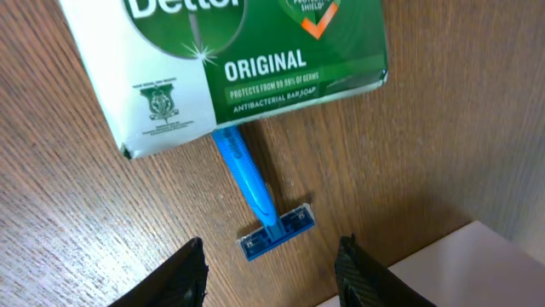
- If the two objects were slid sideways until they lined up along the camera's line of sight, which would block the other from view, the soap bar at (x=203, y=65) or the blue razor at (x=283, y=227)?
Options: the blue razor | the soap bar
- the soap bar
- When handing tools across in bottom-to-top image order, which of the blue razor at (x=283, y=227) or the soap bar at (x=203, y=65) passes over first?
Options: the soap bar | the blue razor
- the blue razor
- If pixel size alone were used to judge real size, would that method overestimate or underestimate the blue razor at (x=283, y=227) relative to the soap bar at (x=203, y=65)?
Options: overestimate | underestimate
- underestimate
